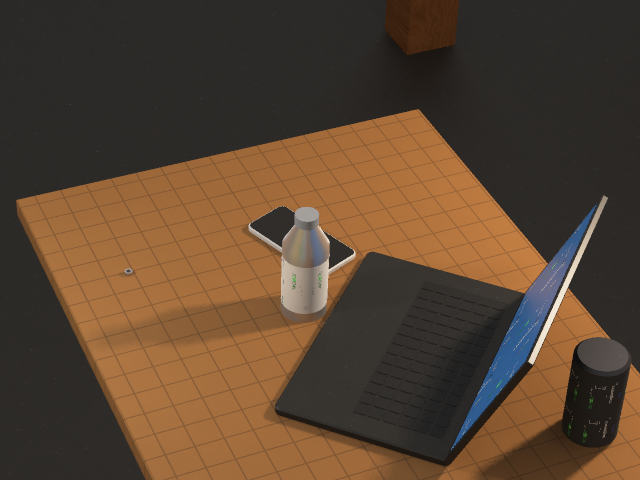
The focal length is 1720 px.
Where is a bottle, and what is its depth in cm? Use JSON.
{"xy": [305, 268], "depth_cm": 212.2}
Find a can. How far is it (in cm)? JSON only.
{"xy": [596, 392], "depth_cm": 196.2}
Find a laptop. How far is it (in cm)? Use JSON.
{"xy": [426, 351], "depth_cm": 212.4}
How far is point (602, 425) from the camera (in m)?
1.995
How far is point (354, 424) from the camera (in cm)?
202.3
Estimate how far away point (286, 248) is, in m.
2.122
